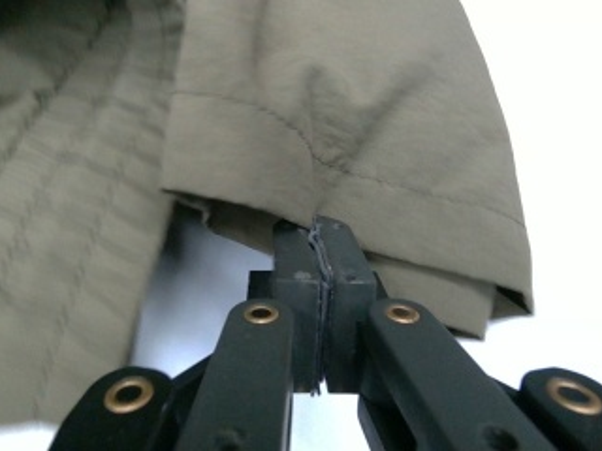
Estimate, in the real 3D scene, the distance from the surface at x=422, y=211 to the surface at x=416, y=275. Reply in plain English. distance from the surface at x=422, y=211 to the surface at x=416, y=275 is roughly 0.8 inches
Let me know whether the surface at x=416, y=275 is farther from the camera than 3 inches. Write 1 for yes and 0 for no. 1
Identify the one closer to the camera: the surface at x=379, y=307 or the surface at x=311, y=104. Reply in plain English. Comparing the surface at x=379, y=307 and the surface at x=311, y=104, the smaller distance from the camera belongs to the surface at x=379, y=307.
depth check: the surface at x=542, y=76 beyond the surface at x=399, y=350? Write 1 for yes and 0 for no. 1
